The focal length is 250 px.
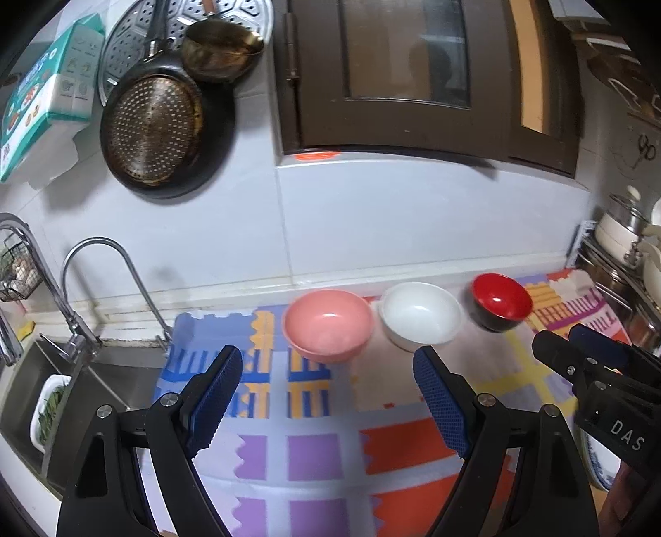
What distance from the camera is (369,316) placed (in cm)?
35.8

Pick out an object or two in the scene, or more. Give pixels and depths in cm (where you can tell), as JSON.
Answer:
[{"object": "patterned mat", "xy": [314, 450], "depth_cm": 24.9}, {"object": "white bowl", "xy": [420, 316], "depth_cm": 40.7}, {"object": "sink", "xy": [103, 384]}, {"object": "pink bowl", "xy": [329, 324], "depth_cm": 39.8}]

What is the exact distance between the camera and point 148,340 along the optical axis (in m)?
0.403

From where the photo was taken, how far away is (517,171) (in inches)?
13.69

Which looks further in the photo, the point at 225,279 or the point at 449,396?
the point at 225,279

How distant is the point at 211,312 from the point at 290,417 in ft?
0.806

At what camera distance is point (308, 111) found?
32.9 cm

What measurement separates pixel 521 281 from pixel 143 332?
32.65 inches

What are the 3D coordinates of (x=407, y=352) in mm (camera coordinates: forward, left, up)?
(358, -120, -109)

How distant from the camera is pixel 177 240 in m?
0.367

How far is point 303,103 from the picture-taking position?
1.054ft

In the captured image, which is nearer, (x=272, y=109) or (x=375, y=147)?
(x=272, y=109)

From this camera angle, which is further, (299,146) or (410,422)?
(299,146)

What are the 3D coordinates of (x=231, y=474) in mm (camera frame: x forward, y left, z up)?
(219, 113, -229)

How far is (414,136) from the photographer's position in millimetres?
318

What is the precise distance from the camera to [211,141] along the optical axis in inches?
10.38

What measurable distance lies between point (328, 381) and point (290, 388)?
0.053 m

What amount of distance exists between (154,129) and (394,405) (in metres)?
0.471
